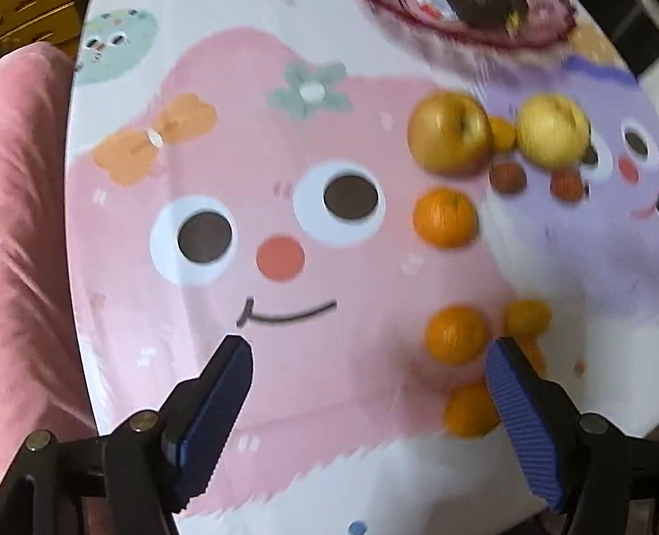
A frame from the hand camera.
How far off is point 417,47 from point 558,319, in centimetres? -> 28.2
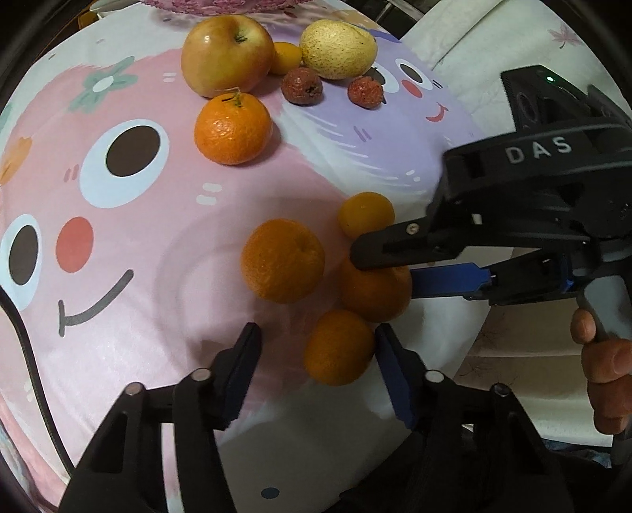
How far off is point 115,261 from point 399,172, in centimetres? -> 21.0
